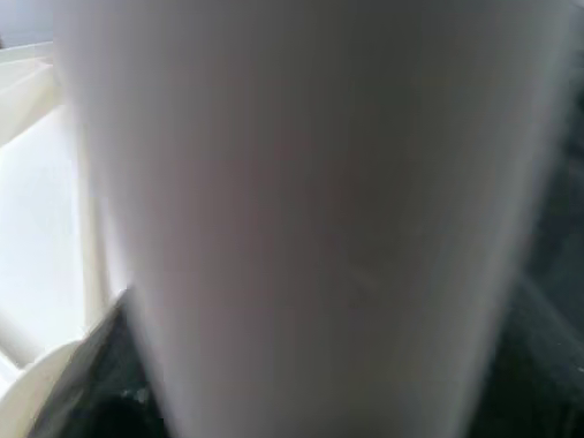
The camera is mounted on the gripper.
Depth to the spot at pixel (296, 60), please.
~0.057 metres.
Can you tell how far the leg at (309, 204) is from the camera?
~0.060 metres.
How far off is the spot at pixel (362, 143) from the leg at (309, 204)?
~0.012 metres.
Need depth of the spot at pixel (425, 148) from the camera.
~0.073 metres.
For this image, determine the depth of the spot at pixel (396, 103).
~0.065 metres.
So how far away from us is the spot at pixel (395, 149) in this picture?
~0.068 metres.
